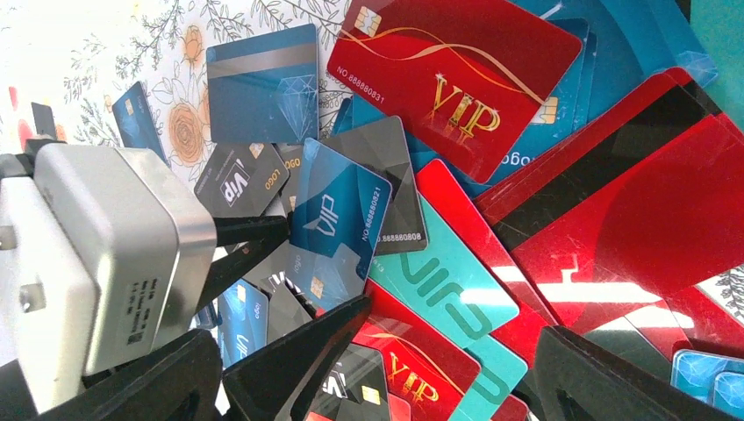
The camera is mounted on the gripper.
The red VIP card near <458, 65> is the target. Does the blue card near <261, 67> need to go farther from the camera or closer to it to reach it? Answer with one word.
Answer:
closer
Toward which side of the frame must the blue card near <261, 67> be moved to get to the teal VIP card near <440, 281>? Say left or right.
Answer:
right
In image coordinates, is the end effector's position left of the red VIP card near <458, 65>?
Answer:
yes
Which vertical direction in the frame gets the red VIP card near <458, 65> over to the teal VIP card near <440, 281>?
Answer:
down
Is the gripper's fingertip position short of the teal VIP card near <440, 281> after moving 10 cm forward?
Answer:
no
The direction from the teal VIP card near <440, 281> to the blue card near <261, 67> in the image: down or up?
Answer:
up
